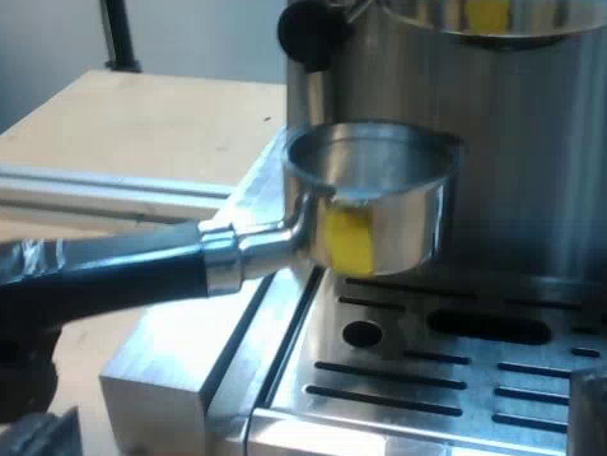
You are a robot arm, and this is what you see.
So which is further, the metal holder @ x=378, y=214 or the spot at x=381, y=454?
The spot at x=381, y=454
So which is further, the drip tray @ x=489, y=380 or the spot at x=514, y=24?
The drip tray @ x=489, y=380
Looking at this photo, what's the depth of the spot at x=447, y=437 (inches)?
12 inches
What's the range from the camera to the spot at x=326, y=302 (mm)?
380 millimetres
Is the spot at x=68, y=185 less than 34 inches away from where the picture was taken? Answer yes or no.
Yes
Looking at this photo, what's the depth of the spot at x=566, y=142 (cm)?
35 centimetres
